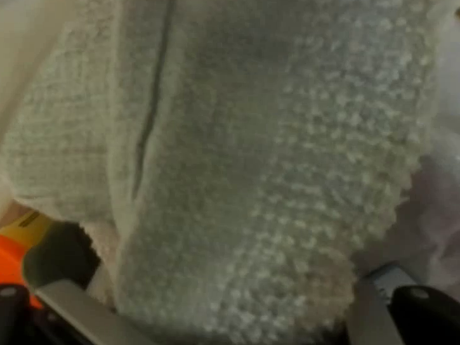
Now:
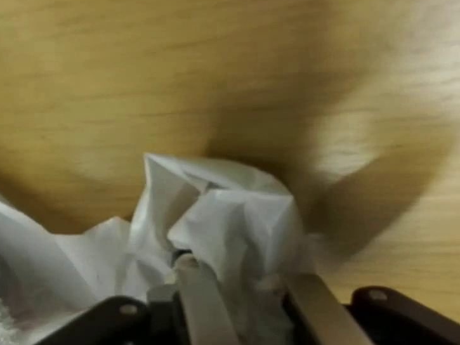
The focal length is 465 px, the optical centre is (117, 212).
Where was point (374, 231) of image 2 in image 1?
out of view
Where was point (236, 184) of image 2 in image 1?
out of view
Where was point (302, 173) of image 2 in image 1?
out of view
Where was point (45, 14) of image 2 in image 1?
out of view
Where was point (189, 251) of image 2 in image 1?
moved
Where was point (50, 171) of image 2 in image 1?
out of view
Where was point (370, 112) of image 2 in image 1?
out of view
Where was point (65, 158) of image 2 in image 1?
out of view
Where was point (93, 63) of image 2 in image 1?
out of view
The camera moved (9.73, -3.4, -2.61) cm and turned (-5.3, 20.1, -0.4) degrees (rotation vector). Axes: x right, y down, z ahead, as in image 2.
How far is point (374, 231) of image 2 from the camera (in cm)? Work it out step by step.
Same point in image 1: out of view, so can't triangulate
Depth by eye: about 14.9 cm
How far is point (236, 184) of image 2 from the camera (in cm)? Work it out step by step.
Same point in image 1: out of view, so can't triangulate
Depth by eye: about 13.2 cm
